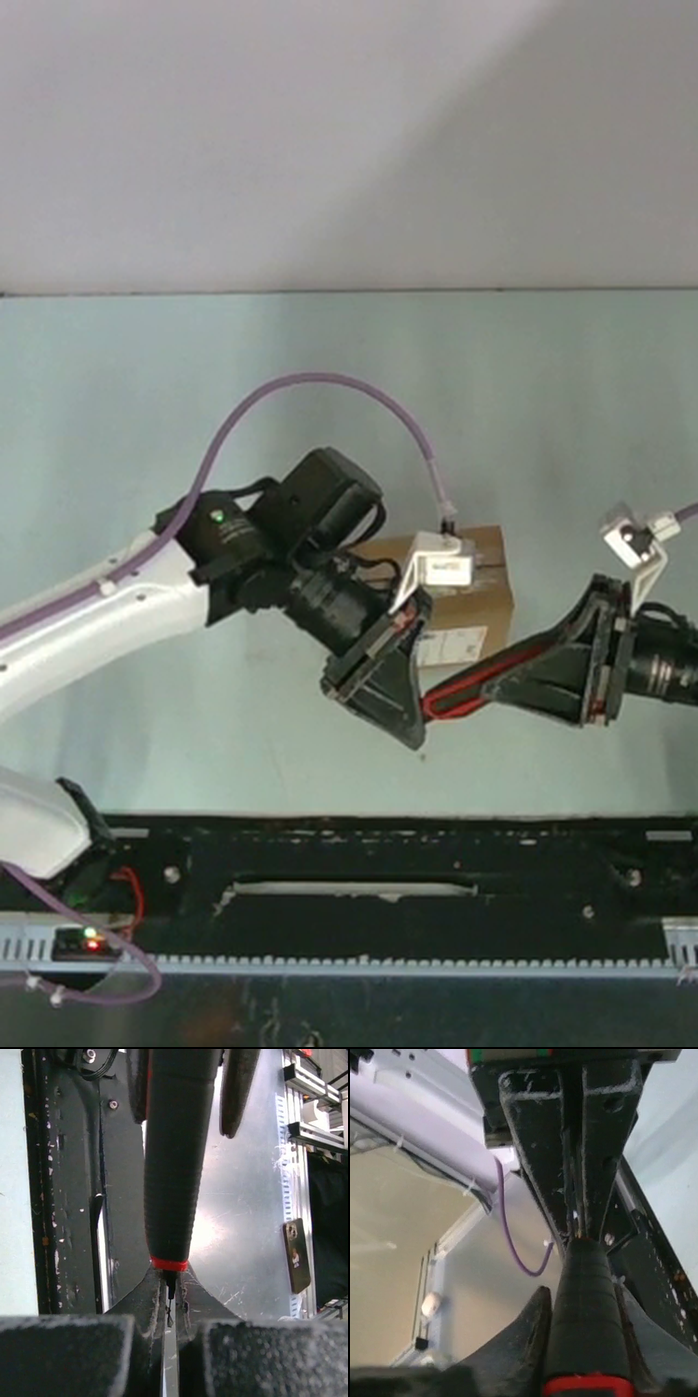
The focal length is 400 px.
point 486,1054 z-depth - 144 millimetres
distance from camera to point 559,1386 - 77 millimetres
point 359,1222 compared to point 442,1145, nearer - point 442,1145
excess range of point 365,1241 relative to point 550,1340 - 965 millimetres
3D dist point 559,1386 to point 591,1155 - 110 millimetres
